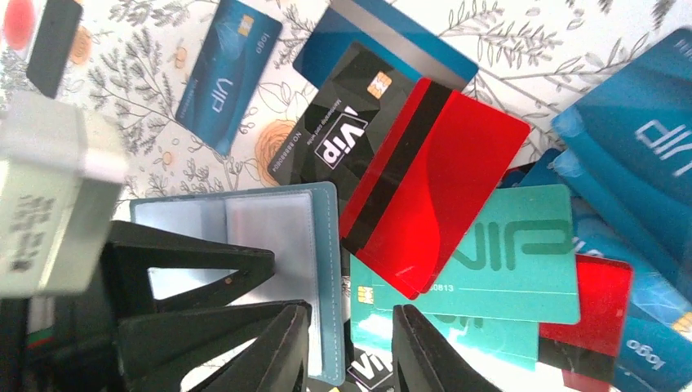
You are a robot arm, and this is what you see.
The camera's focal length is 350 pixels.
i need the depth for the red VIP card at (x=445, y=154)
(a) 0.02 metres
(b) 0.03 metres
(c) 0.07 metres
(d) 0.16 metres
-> d
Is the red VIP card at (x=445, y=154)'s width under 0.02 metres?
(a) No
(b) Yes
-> a
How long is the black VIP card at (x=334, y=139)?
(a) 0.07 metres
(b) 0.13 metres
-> a
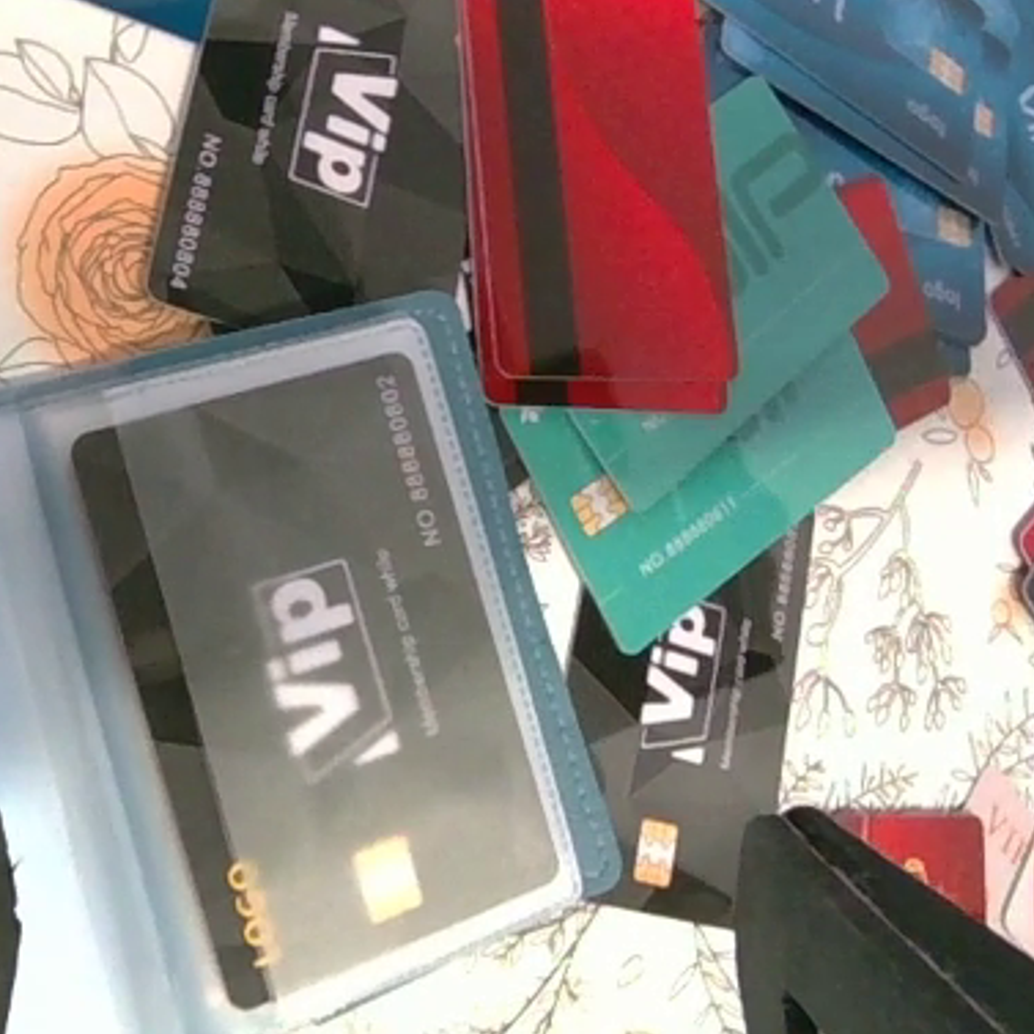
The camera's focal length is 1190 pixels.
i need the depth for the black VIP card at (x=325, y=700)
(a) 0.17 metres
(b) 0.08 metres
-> a
